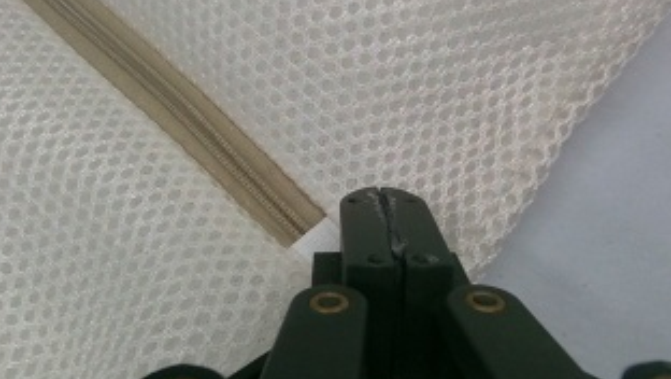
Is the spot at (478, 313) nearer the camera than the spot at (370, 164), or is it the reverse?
the spot at (478, 313)
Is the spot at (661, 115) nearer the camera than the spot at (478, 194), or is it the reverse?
the spot at (478, 194)
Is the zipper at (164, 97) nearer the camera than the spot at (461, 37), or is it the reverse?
the spot at (461, 37)
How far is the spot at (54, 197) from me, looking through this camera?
0.107 m
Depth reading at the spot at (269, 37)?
0.110 m
